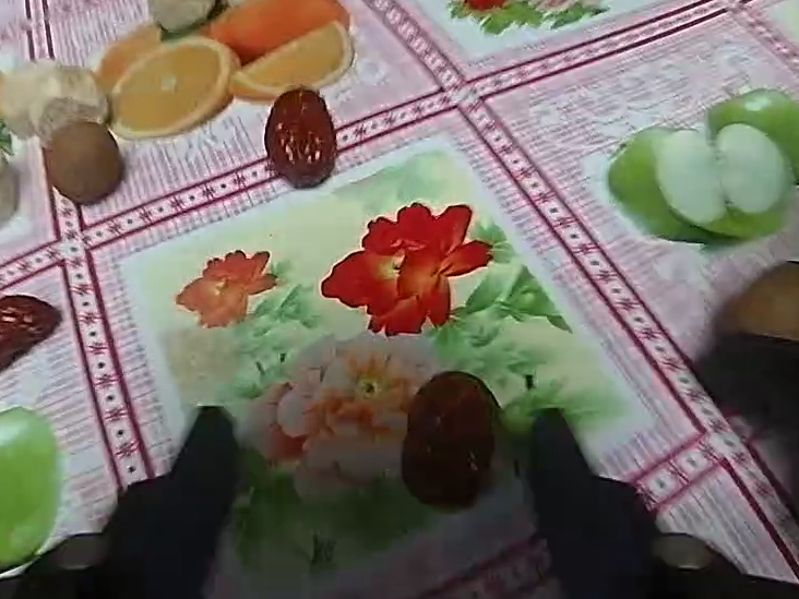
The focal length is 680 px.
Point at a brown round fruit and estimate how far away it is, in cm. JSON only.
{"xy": [453, 412], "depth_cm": 12.9}
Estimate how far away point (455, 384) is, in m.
0.133
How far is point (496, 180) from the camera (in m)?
0.177
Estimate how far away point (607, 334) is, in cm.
15.0
